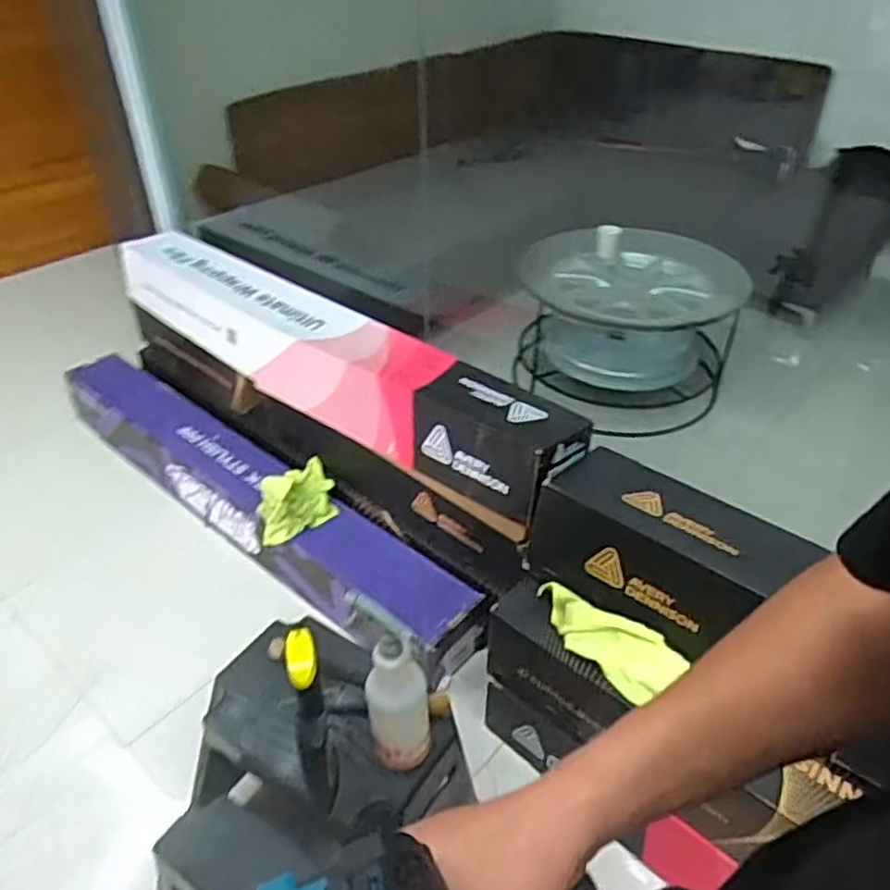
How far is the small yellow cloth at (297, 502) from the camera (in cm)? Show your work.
Edges: (257, 517), (334, 485)
Physical size ≈ 21.2 cm
Size in pixels = √((334 − 257)² + (517 − 485)²) = 83 px
Focal length ≈ 710 px
Depth = focal length × physical size ÷ size in pixels = 710 × 21.2 ÷ 83 = 181.3 cm
